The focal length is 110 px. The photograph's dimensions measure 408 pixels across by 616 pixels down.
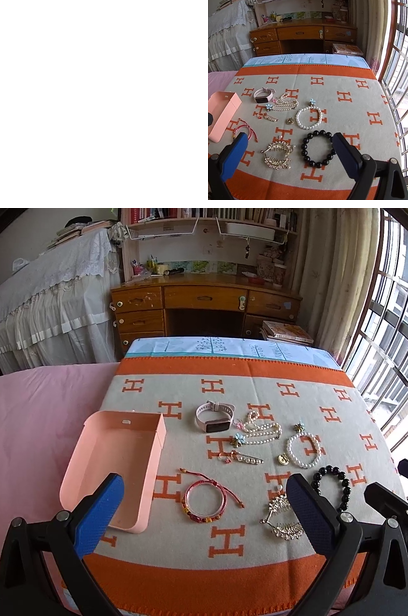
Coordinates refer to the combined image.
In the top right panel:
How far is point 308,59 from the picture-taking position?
0.521 meters

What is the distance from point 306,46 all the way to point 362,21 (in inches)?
28.13

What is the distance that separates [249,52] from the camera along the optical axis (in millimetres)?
1226

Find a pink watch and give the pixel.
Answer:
(263, 95)

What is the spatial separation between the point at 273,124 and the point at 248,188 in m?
0.186

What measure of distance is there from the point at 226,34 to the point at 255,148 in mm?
1479

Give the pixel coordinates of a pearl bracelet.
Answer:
(309, 118)

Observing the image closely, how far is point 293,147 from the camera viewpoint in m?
0.245

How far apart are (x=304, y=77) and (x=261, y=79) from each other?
0.580 ft

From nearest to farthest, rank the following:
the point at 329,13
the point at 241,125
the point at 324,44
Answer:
the point at 241,125
the point at 324,44
the point at 329,13

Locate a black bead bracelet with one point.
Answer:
[317, 149]

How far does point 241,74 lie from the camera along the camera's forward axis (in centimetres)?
47.5

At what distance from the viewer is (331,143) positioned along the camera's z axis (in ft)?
0.821

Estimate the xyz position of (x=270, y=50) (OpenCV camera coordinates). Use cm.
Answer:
(-43.6, -59.7, 119.5)

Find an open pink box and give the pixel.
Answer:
(220, 114)

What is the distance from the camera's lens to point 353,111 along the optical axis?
310 millimetres

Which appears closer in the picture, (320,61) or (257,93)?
(257,93)

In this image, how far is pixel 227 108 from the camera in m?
0.282

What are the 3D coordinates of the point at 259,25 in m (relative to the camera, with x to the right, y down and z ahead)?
(-0.612, -1.014, 1.159)

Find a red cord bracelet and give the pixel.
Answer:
(246, 129)

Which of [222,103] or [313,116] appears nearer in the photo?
[313,116]

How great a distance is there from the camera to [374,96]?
347 mm
